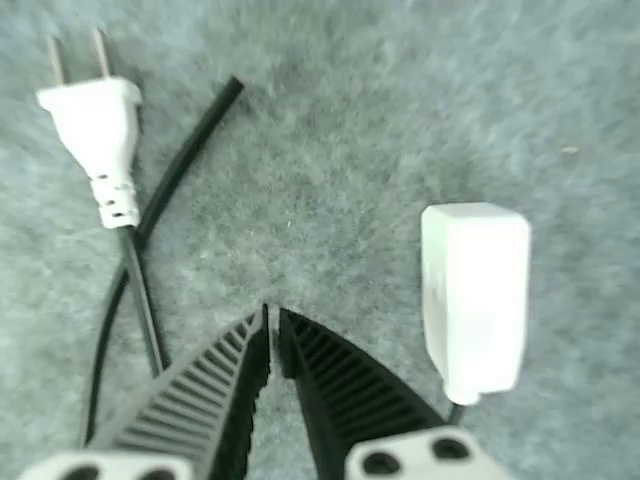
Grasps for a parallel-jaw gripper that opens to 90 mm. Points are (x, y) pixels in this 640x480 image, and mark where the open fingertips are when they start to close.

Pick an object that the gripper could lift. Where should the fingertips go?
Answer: [[352, 314], [562, 286]]

